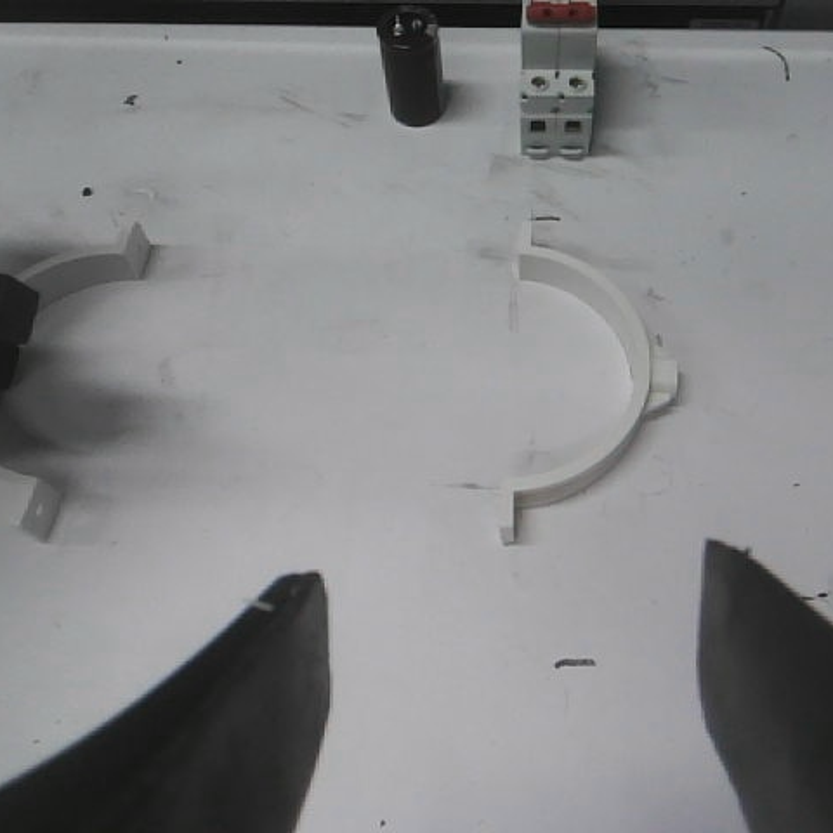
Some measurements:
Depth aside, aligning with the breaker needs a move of 2.3cm right and 4.9cm up.
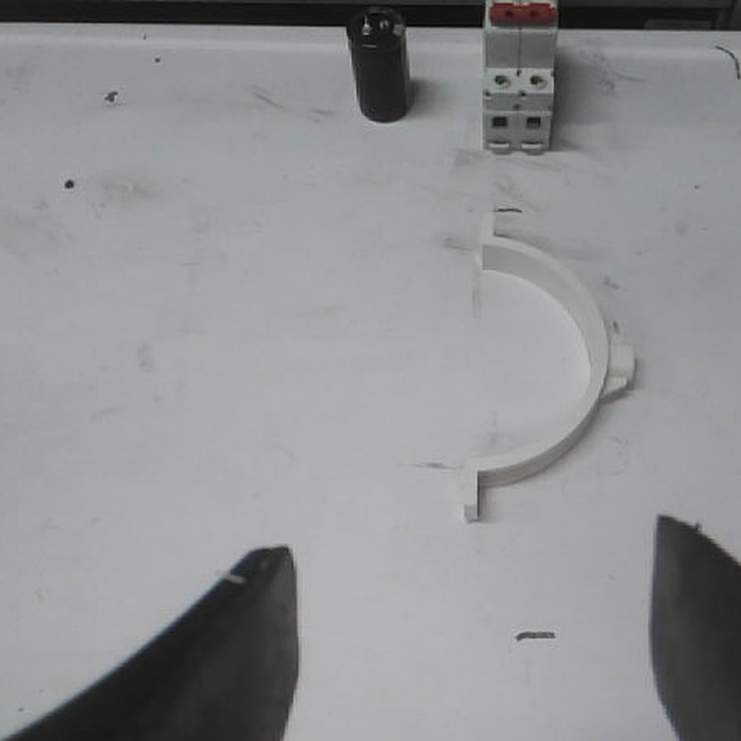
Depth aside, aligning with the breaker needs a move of 2.1cm right and 9.0cm up.
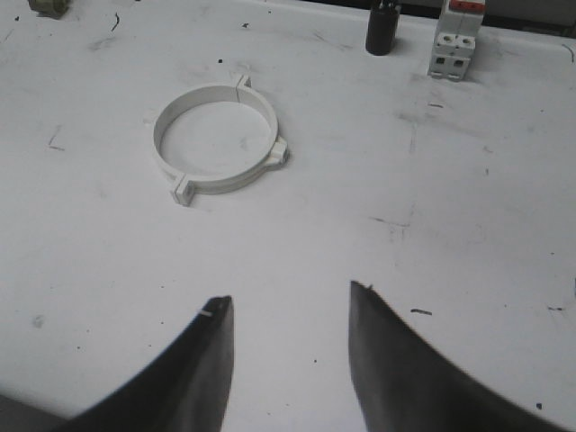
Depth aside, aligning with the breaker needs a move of 15.8cm right and 8.8cm up.
